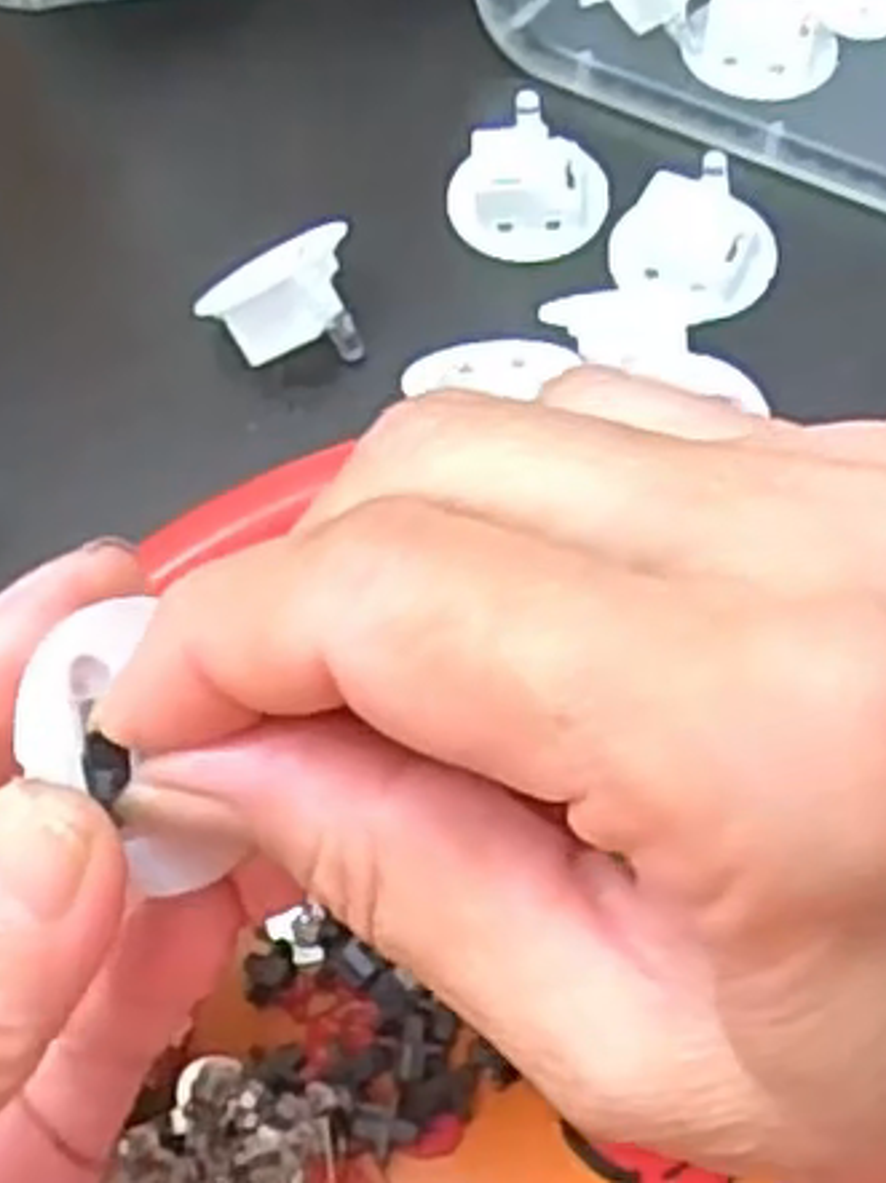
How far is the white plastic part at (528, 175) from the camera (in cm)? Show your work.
Edge pixels: (474, 131), (577, 251)
Actual span ≈ 3.2 cm
Span in pixels = √((577 - 474)² + (251 - 131)²) = 158 px
Focal length ≈ 1600 px
Distance from the camera = focal length × actual span / span in pixels = 1600 × 3.2 / 158 = 32.4 cm
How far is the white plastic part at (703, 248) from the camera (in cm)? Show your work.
Edge pixels: (652, 175), (740, 313)
Actual span ≈ 3.3 cm
Span in pixels = √((740 - 652)² + (313 - 175)²) = 164 px
Distance from the camera = focal length × actual span / span in pixels = 1600 × 3.3 / 164 = 32.2 cm
